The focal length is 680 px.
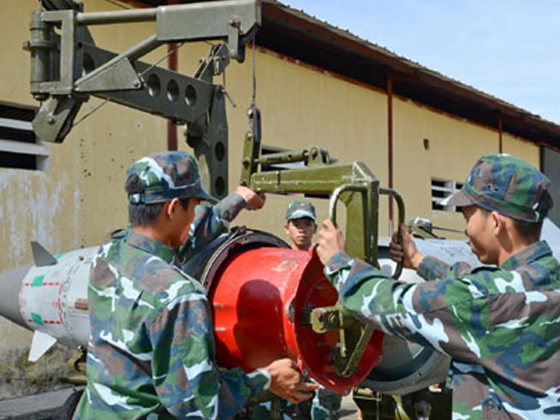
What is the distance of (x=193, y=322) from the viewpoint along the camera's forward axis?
2.34 metres

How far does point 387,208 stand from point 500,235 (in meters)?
10.8

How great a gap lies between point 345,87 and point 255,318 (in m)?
9.94

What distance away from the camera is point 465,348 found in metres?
2.34

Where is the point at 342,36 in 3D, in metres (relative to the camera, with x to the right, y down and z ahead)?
(1.05, -2.92, 11.51)

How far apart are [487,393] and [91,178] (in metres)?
6.81

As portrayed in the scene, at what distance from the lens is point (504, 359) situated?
230 cm

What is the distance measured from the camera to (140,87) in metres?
3.60

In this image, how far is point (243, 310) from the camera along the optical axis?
3.06 meters

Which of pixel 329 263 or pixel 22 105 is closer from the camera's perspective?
pixel 329 263

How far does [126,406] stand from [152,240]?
23.9 inches

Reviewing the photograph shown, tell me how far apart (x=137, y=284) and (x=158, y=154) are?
0.58 m

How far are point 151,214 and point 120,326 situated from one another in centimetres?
43

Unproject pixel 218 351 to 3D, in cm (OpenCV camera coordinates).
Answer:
(-28, 64, 309)

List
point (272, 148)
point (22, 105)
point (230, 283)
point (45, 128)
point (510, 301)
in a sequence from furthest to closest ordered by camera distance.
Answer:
point (272, 148) → point (22, 105) → point (45, 128) → point (230, 283) → point (510, 301)

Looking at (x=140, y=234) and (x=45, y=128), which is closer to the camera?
(x=140, y=234)

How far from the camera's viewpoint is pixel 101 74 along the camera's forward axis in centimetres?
367

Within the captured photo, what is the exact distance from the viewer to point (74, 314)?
5.13 metres

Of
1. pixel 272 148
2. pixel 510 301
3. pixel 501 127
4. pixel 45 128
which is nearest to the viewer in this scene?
pixel 510 301

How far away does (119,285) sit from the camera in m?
2.49

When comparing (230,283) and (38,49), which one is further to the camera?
(38,49)

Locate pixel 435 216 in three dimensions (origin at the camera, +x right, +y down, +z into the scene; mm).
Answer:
(3427, 150, 14916)

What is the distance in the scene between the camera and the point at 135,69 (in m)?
3.70
